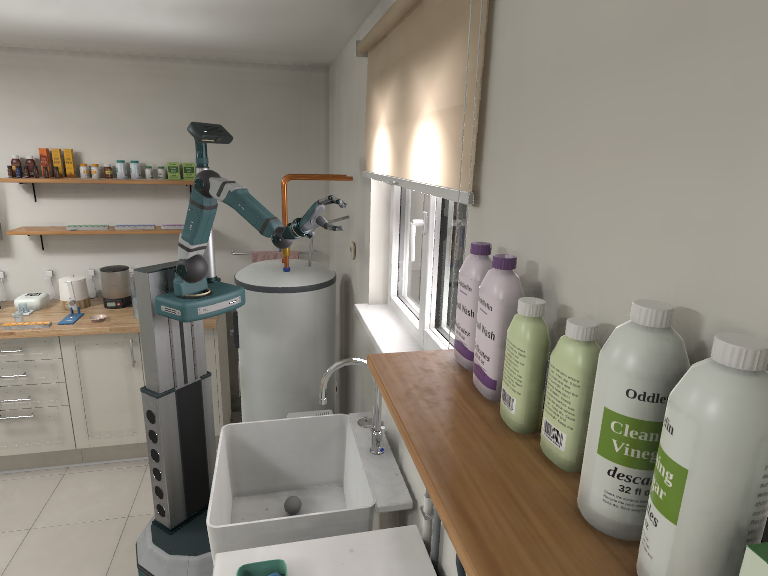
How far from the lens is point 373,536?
137.5cm

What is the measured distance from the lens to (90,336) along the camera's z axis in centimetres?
276.8

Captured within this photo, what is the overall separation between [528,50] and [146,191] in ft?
9.688

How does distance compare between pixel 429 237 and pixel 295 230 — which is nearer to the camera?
pixel 429 237

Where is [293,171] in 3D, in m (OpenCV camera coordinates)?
(-0.608, -0.783, 3.337)

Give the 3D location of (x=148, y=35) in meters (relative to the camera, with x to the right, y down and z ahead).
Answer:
(-1.152, -1.235, 2.430)

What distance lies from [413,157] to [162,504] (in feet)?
6.021

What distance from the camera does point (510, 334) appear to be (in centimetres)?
69.5

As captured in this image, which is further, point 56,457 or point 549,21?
point 56,457

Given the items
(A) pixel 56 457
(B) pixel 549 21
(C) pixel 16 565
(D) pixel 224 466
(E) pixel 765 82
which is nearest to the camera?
(E) pixel 765 82

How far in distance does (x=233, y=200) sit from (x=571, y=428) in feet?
4.663

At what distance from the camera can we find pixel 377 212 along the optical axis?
2083mm

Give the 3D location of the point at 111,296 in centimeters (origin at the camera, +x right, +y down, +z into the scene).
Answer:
(-165.8, 5.2, 302.2)

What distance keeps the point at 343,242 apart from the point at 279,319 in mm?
677

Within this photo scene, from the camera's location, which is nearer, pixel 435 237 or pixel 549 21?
pixel 549 21

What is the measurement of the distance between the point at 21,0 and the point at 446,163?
6.203 feet

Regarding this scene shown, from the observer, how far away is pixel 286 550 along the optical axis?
131.8cm

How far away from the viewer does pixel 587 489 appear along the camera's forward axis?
0.524 metres

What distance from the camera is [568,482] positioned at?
594mm

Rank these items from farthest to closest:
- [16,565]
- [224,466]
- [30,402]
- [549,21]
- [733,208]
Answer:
[30,402] → [16,565] → [224,466] → [549,21] → [733,208]

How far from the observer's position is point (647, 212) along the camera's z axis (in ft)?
1.836

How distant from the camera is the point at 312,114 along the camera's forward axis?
3.270m

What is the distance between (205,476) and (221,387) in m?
0.823
